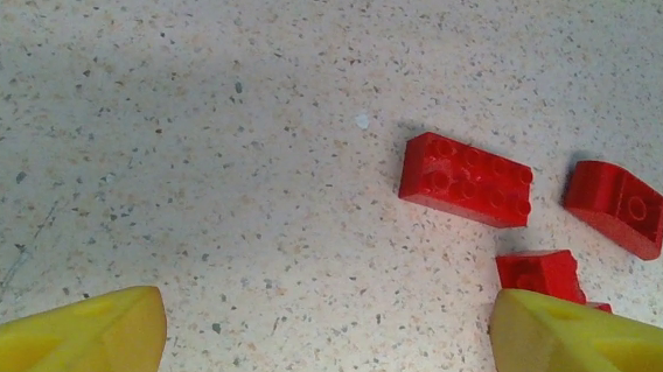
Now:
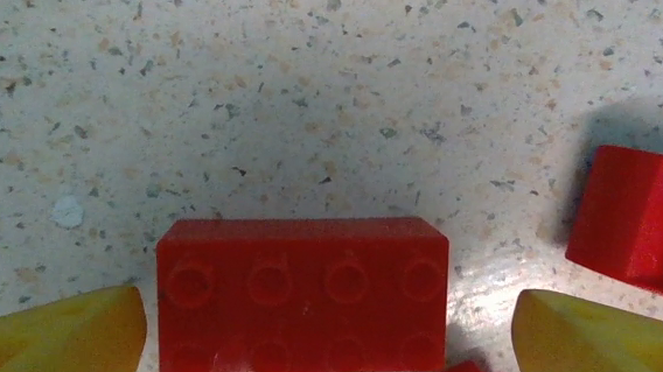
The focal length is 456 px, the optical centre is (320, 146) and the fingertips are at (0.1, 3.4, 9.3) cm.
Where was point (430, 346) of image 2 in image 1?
[526, 207]
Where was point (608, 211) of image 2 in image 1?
[584, 183]
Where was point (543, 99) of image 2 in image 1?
[553, 139]
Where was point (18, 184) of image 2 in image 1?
[344, 102]
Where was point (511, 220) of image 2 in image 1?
[541, 188]
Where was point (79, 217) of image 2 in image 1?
[367, 125]
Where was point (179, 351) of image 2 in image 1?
[431, 177]
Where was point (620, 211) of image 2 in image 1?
[589, 183]
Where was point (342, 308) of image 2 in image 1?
[497, 178]
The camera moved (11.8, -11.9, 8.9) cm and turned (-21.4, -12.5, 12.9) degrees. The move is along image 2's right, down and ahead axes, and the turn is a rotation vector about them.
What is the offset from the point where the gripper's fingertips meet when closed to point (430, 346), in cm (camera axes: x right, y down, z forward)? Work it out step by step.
Same point in image 1: (526, 207)
Lens distortion: small
With the camera's turn undone = (526, 207) rotated by (21.4, 12.5, -12.9) degrees = (664, -39)
Disparity in y = -39 − 346 = -385 px
Pixels from centre = -39 − 146 = -185 px
Depth = (focal length × move down − pixels from centre × move ahead) ÷ disparity = (456 × (-11.9) − (-185) × 8.9) ÷ (-385) = (-5426.4 − (-1646.5)) ÷ (-385) = -3779.9 ÷ (-385) = 9.8 cm
Right of the camera = (x − centre x) × depth ÷ focal length = (430 − 320) × 9.8 ÷ 456 = 2.4 cm
Down from the camera = (y − centre y) × depth ÷ focal length = (346 − 146) × 9.8 ÷ 456 = 4.3 cm
Offset = (right, down, depth) − fingertips = (2.4, 4.3, 9.8) − (0.1, 3.4, 9.3) = (2.3, 0.9, 0.5) cm
If I closed now, would that point be between the fingertips? maybe
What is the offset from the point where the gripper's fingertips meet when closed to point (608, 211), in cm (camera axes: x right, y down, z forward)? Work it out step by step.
Same point in image 1: (584, 183)
Lens distortion: small
With the camera's turn undone = (584, 183) rotated by (21.4, 12.5, -12.9) degrees = (747, -91)
Disparity in y = -91 − 211 = -302 px
Pixels from centre = -91 − 146 = -237 px
Depth = (focal length × move down − pixels from centre × move ahead) ÷ disparity = (456 × (-11.9) − (-237) × 8.9) ÷ (-302) = (-5426.4 − (-2109.3)) ÷ (-302) = -3317.1 ÷ (-302) = 11.0 cm
Right of the camera = (x − centre x) × depth ÷ focal length = (608 − 320) × 11.0 ÷ 456 = 6.9 cm
Down from the camera = (y − centre y) × depth ÷ focal length = (211 − 146) × 11.0 ÷ 456 = 1.6 cm
Offset = (right, down, depth) − fingertips = (6.9, 1.6, 11.0) − (0.1, 3.4, 9.3) = (6.8, -1.8, 1.7) cm
If I closed now, would that point be between the fingertips? no
